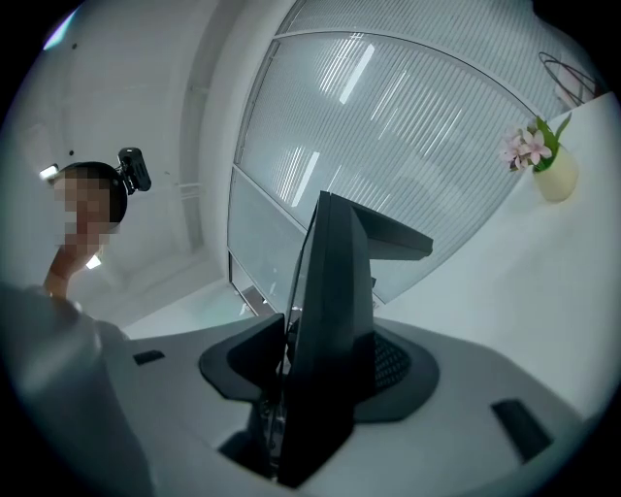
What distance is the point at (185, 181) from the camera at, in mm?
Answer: 1600 mm.
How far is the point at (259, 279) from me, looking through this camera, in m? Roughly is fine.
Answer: 1.40 m.
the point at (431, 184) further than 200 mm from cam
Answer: Yes.
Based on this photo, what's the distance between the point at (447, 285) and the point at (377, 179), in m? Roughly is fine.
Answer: 0.47 m.
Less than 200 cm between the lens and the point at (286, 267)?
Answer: Yes.
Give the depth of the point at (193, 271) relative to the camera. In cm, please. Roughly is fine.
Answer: 215 cm.
